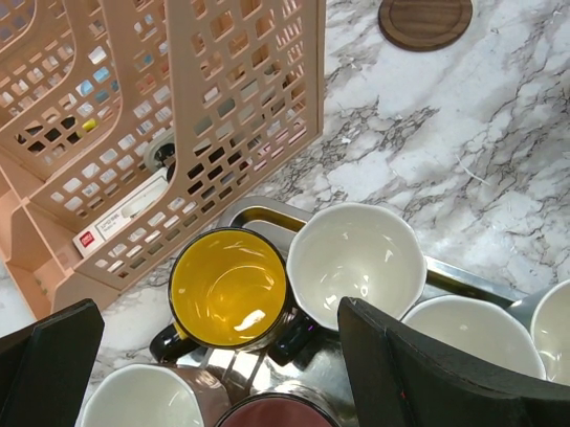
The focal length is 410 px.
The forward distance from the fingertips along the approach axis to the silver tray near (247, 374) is 7 centimetres.
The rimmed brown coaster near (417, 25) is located 41 centimetres from the end effector's fingertips.
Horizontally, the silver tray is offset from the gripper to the right.
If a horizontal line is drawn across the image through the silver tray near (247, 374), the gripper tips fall above it.
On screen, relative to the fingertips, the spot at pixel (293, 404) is lower.
